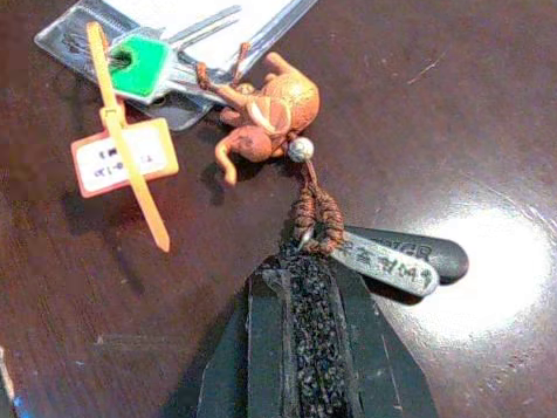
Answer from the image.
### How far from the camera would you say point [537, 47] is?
approximately 16.1 cm

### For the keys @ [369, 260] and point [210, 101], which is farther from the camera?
point [210, 101]

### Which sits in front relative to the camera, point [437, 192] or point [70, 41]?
point [437, 192]

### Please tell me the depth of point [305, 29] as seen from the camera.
approximately 15.5 cm

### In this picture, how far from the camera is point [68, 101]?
approximately 14.1 cm

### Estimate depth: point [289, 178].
approximately 12.5 cm

